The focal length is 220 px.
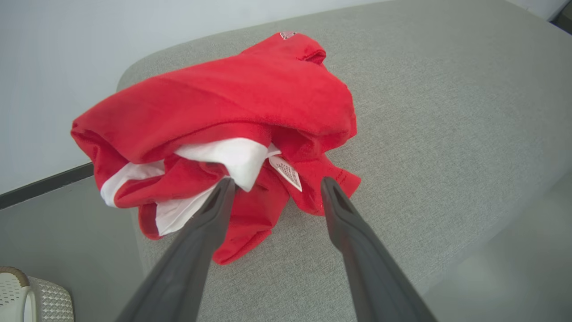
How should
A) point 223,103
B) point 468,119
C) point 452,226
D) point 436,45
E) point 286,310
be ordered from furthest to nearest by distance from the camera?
1. point 436,45
2. point 468,119
3. point 452,226
4. point 286,310
5. point 223,103

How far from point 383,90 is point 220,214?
291 millimetres

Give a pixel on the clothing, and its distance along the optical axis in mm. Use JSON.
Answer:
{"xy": [232, 94], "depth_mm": 124}

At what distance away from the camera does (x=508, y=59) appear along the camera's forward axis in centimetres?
34.3

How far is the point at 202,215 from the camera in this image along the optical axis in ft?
0.279

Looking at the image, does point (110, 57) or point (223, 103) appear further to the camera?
point (110, 57)

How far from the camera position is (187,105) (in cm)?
12.6

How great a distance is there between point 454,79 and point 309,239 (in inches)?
12.53

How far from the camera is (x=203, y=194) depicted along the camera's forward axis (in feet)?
0.461

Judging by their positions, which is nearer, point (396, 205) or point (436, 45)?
point (396, 205)

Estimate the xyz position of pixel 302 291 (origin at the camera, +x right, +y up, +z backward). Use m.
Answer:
(0.013, -0.093, -0.180)

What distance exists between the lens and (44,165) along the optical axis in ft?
1.680

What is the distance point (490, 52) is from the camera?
0.348 m

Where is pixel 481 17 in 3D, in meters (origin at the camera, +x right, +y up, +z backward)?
(0.387, 0.324, -0.410)

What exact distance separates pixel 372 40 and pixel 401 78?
94 millimetres

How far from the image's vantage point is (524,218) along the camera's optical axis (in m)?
0.224

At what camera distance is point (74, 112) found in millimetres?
443

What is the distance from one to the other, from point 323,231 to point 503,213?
0.190 meters
